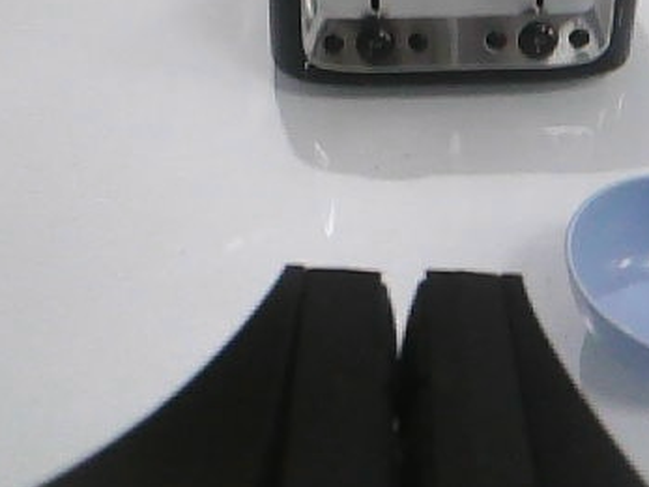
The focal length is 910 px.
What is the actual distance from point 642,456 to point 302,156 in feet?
0.961

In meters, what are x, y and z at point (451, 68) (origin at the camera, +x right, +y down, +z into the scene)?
(0.090, -0.124, 0.640)

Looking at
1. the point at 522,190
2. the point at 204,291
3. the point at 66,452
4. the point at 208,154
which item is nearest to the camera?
the point at 66,452

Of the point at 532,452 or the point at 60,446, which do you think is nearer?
the point at 532,452

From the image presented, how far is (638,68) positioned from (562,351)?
0.285 m

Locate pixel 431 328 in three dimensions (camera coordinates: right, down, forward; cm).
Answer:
(1.2, 0.9, 10.3)

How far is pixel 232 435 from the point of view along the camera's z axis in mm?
85

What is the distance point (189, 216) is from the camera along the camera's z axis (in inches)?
23.20

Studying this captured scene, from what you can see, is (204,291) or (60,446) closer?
(60,446)

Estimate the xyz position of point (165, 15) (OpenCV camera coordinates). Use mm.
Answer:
(-134, -190, 768)

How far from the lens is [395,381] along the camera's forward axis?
98 millimetres

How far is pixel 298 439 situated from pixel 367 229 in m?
0.484

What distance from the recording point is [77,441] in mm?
481

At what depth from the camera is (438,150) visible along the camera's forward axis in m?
0.620

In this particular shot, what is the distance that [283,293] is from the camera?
11.1 centimetres

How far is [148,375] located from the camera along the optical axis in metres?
0.505

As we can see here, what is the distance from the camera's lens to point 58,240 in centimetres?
58.2

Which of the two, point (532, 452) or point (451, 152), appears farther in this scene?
point (451, 152)

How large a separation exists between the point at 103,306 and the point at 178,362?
0.207 feet

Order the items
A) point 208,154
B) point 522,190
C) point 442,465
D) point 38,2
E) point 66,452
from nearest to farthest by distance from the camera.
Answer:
1. point 442,465
2. point 66,452
3. point 522,190
4. point 208,154
5. point 38,2

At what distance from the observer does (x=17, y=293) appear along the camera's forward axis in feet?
1.819

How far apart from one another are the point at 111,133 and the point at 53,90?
75mm

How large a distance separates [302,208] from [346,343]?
0.488 metres
